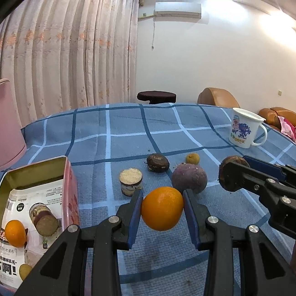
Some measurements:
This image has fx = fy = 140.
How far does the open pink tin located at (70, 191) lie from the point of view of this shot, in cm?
16 centimeters.
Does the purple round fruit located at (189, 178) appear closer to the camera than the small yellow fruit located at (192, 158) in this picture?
Yep.
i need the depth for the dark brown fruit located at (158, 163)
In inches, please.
9 inches.
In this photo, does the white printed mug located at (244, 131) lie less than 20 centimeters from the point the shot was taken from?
Nope.
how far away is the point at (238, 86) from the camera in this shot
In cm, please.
194 centimeters.
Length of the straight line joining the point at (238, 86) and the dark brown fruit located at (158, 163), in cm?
259 centimeters.
